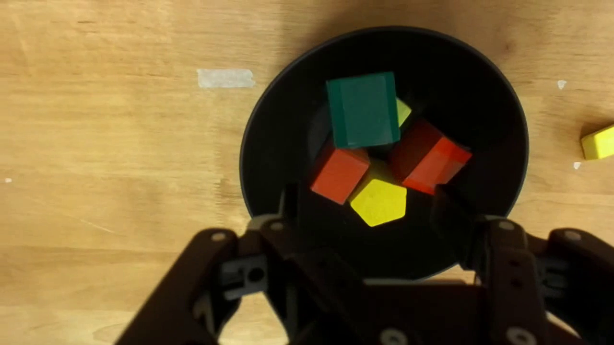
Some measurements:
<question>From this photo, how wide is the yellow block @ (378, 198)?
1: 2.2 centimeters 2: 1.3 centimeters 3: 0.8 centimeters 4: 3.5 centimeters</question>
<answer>4</answer>
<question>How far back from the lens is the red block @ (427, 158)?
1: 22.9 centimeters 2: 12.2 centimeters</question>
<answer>1</answer>
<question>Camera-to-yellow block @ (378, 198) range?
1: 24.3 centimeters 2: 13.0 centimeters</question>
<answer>1</answer>
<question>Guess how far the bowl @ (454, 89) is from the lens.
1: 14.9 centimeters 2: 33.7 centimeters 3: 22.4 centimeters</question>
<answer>3</answer>
